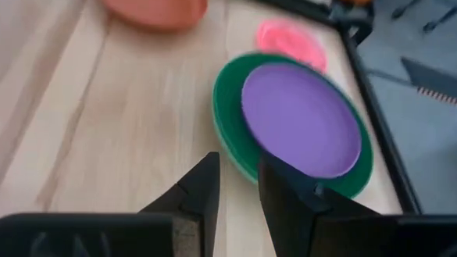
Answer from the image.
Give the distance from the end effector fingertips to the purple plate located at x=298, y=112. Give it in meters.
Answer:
I'd put it at 0.311 meters.
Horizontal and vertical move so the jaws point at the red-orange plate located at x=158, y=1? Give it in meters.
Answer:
0.107 meters to the left and 0.091 meters up.
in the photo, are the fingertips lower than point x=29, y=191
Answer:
No.
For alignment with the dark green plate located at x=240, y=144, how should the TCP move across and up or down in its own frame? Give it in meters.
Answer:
Go 0.023 meters to the right and 0.083 meters down.
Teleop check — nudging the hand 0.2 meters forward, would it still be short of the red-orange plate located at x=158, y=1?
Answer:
Yes
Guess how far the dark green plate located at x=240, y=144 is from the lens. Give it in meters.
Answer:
About 0.307 meters.
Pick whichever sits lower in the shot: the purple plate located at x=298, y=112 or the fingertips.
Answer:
The fingertips are lower in the shot.
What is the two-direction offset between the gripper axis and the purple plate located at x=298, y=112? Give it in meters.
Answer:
To center the purple plate located at x=298, y=112 on the tool axis, the gripper moves 0.122 meters to the right and 0.075 meters down.
